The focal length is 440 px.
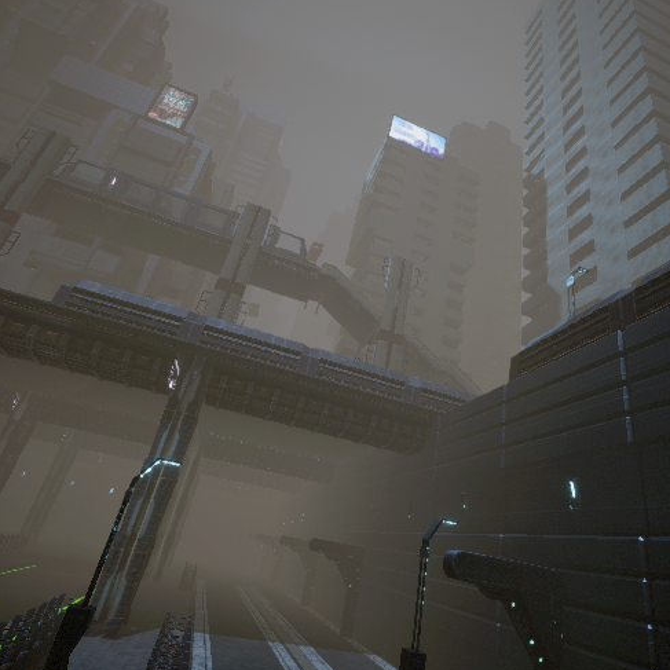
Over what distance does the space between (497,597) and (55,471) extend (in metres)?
51.5

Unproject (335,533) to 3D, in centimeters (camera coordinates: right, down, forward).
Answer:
(14, 1622, 3614)

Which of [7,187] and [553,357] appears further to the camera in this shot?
[7,187]

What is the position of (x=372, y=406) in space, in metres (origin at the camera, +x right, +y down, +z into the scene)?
(2.08, 3.85, 23.60)

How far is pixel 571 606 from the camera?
12.1 meters

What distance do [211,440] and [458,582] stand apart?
2759 cm

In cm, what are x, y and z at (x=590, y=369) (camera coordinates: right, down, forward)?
(857, 115, 1400)

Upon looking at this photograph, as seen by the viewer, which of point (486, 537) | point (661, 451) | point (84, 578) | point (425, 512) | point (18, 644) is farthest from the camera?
point (84, 578)

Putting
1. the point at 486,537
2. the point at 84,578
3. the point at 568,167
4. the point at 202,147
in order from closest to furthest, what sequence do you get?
the point at 486,537, the point at 84,578, the point at 568,167, the point at 202,147

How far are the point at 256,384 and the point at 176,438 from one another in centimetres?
441

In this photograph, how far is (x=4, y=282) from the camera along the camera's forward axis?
45.7m

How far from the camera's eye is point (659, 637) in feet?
30.6

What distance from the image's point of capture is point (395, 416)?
2385cm

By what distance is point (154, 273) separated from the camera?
168 feet

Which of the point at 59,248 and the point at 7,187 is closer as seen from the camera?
the point at 7,187

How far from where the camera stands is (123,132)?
181ft

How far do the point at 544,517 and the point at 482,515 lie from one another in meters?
3.76

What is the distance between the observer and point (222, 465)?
53.9 meters

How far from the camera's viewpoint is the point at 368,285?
57.5 m

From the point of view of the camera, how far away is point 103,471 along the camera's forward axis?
6865 cm

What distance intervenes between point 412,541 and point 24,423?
109 ft

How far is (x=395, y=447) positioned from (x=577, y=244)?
27502mm
